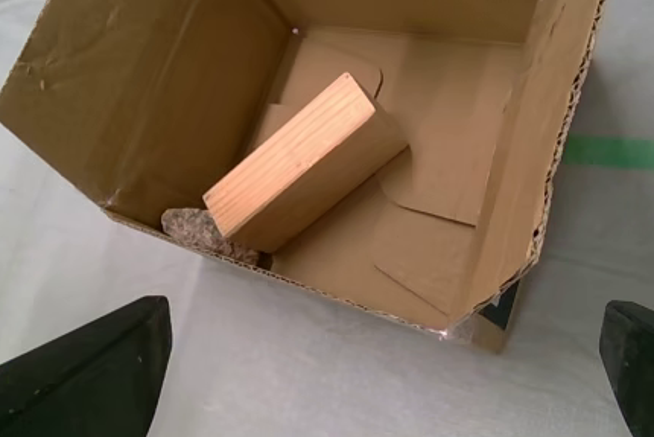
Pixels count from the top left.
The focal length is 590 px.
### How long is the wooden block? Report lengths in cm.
12.1

